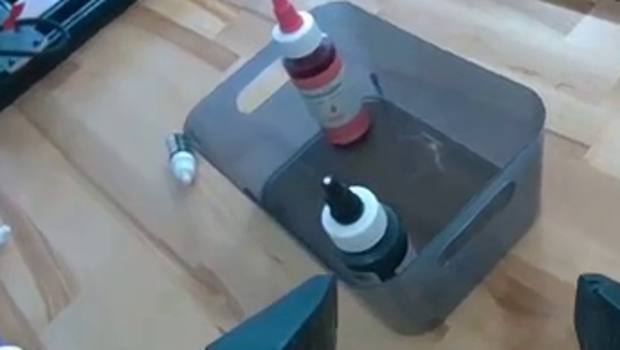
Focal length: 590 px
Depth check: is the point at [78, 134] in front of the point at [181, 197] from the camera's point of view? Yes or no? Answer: No.
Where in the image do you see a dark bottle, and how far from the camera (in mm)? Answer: [359, 228], 261mm
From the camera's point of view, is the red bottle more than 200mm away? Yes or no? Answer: Yes.
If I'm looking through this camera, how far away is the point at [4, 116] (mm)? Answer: 648mm.
